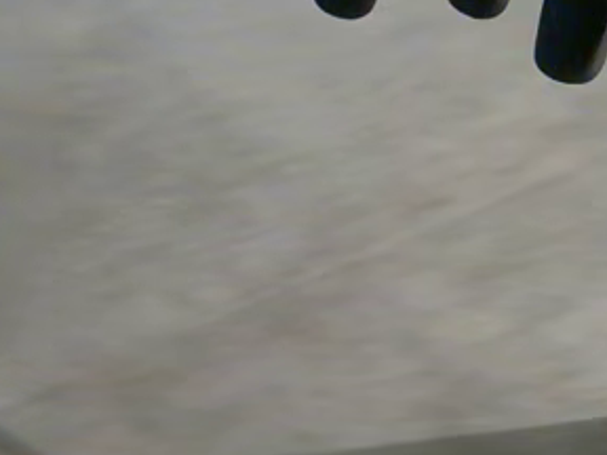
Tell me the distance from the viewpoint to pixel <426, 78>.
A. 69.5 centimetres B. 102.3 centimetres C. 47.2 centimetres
A. 69.5 centimetres
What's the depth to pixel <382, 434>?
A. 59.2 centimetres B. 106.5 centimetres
B. 106.5 centimetres
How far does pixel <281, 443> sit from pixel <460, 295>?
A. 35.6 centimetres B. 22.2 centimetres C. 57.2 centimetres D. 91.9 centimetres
A. 35.6 centimetres
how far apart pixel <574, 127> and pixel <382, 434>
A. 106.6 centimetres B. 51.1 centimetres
B. 51.1 centimetres
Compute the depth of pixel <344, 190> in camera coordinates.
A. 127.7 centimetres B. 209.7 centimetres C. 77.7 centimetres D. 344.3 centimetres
C. 77.7 centimetres
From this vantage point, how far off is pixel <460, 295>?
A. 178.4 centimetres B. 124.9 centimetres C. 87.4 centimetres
C. 87.4 centimetres
